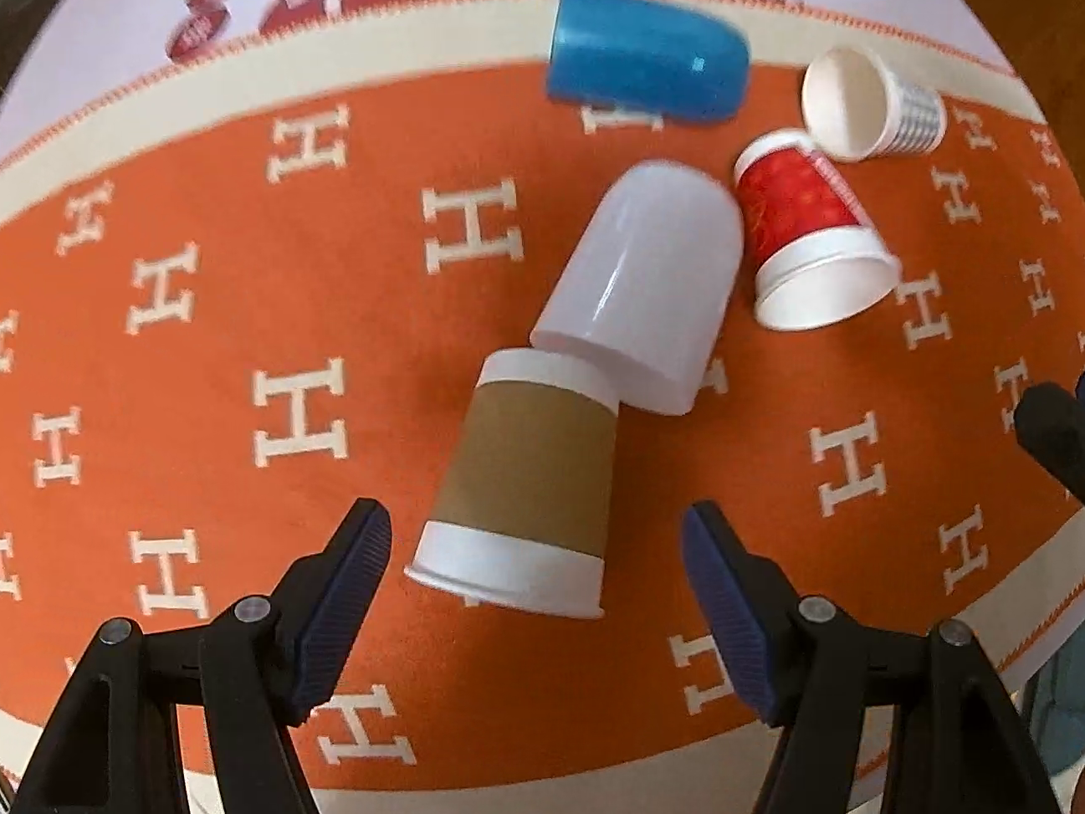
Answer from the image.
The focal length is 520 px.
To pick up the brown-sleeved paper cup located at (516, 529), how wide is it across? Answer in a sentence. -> The real width of the brown-sleeved paper cup located at (516, 529) is roughly 5.5 cm.
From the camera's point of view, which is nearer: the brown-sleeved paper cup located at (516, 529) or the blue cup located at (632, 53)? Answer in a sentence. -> Of the blue cup located at (632, 53) and the brown-sleeved paper cup located at (516, 529), the one nearer the lens is the brown-sleeved paper cup.
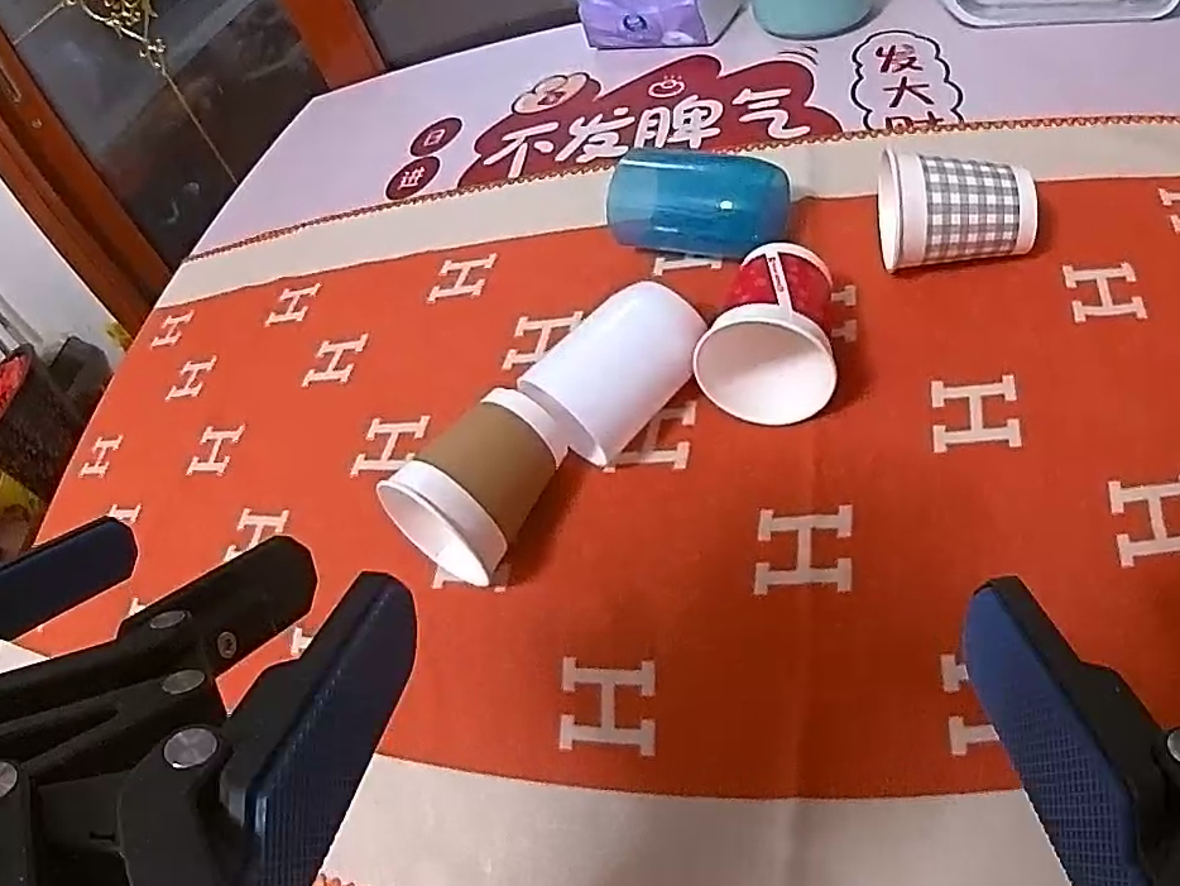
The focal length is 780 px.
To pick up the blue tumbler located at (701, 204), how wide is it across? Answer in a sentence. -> The real width of the blue tumbler located at (701, 204) is roughly 6.8 cm.
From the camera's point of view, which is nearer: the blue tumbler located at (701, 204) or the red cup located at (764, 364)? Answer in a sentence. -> Of the red cup located at (764, 364) and the blue tumbler located at (701, 204), the one nearer the lens is the red cup.
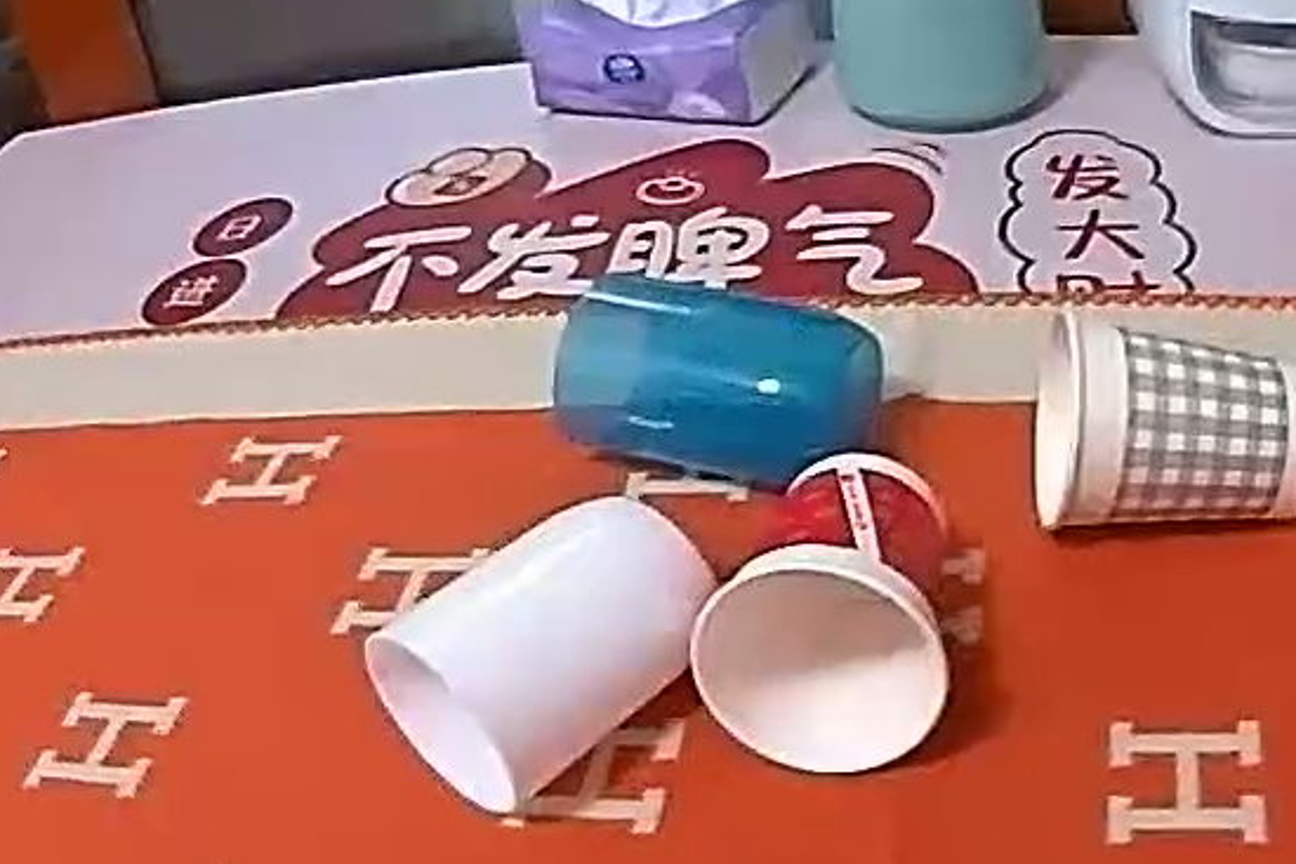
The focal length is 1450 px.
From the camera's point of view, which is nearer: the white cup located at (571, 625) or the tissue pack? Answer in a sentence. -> Of the tissue pack and the white cup located at (571, 625), the one nearer the lens is the white cup.
